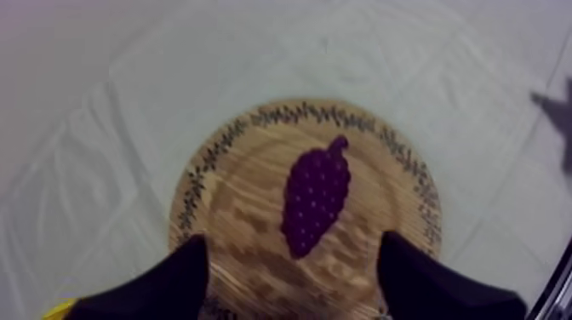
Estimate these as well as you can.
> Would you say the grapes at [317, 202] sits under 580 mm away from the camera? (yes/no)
Yes.
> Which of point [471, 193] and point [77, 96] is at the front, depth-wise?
Between point [471, 193] and point [77, 96], the one more in the foreground is point [471, 193].
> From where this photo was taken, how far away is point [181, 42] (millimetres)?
The depth of point [181, 42] is 528 mm.
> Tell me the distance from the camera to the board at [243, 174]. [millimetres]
Judging by eye, the board at [243, 174] is 437 mm from the camera.
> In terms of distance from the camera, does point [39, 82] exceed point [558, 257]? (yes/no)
Yes.
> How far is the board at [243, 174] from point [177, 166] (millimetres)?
The straight-line distance between the board at [243, 174] and point [177, 166] is 103 mm.
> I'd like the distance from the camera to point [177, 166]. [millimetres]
Point [177, 166] lies at roughly 460 mm from the camera.
